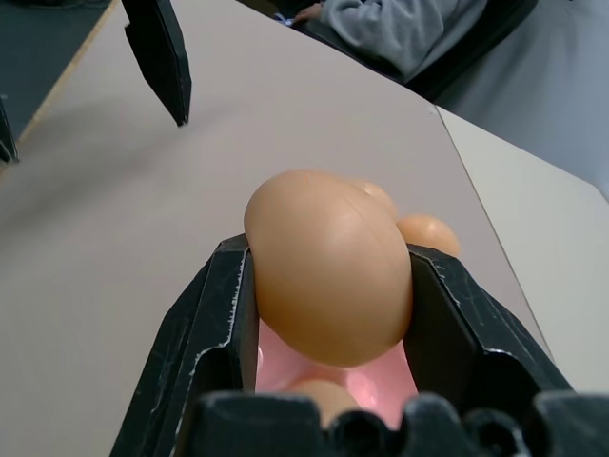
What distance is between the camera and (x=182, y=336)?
2.43 inches

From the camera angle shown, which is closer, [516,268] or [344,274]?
[344,274]

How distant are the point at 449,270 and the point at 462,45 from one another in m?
0.998

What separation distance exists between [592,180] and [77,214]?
882 mm

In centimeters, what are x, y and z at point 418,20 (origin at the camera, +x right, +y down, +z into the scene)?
(26.5, -46.4, 84.0)

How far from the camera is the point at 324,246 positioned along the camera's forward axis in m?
0.078

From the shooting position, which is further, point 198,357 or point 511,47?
point 511,47

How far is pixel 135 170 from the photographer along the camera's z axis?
221 mm

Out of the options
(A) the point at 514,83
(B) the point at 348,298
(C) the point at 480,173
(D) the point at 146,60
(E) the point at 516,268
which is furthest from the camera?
(A) the point at 514,83

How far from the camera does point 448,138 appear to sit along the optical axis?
1.657ft

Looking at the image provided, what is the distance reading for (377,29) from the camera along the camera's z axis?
852 millimetres

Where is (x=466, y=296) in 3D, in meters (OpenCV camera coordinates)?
(0.030, 0.013, 0.069)

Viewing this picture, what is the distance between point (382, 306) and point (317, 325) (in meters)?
0.014

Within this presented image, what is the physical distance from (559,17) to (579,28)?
6.2cm

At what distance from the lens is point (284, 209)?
83 millimetres

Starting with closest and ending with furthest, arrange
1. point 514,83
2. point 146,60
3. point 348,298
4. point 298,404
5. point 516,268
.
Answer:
point 298,404
point 348,298
point 146,60
point 516,268
point 514,83

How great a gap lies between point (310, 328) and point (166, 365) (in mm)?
29

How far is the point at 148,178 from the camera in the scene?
0.728 ft

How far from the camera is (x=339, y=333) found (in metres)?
0.076

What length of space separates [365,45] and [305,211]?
0.901 metres

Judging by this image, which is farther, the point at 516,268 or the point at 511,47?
the point at 511,47

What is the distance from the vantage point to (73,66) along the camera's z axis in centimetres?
25.2

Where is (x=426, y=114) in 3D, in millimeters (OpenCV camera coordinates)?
(177, -157, 525)
